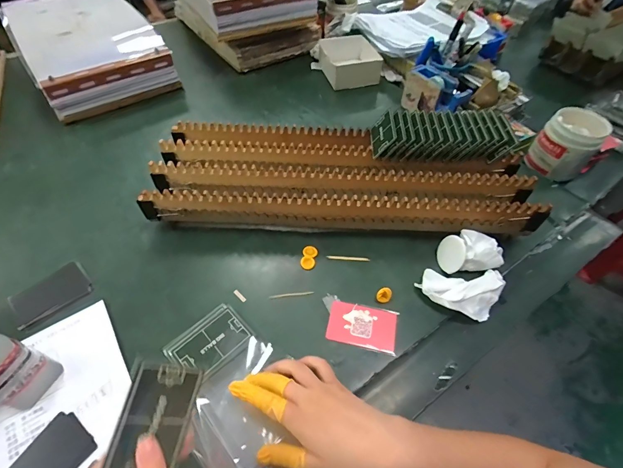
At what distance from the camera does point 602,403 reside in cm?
108.0

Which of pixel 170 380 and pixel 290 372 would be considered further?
pixel 290 372

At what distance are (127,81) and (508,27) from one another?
919mm

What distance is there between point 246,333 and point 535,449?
0.352 meters

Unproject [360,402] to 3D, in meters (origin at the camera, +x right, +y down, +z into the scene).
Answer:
(0.051, 0.173, 0.332)

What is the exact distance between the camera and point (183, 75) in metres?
0.859

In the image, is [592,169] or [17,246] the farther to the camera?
[592,169]

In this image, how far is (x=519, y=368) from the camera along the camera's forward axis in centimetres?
113.5

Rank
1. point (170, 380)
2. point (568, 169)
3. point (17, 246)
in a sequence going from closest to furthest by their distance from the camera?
point (170, 380) < point (17, 246) < point (568, 169)

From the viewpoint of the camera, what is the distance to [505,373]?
1137 millimetres

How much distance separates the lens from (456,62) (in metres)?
0.683

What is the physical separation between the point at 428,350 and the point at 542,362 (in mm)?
1014

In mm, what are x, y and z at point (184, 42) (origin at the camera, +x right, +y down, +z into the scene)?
(-370, -559, 946)

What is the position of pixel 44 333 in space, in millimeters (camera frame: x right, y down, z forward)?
(-337, 126, 411)

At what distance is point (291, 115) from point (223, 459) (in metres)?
0.609

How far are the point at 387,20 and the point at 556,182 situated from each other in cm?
57.5

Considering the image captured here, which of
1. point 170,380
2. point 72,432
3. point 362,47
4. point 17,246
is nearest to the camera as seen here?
point 170,380

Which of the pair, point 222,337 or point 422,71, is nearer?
point 222,337

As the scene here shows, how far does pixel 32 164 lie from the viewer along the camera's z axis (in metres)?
0.593

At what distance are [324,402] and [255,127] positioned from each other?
1.421ft

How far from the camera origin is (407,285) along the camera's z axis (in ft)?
1.490

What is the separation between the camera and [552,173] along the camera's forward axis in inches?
23.98

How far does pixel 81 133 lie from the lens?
0.660 metres
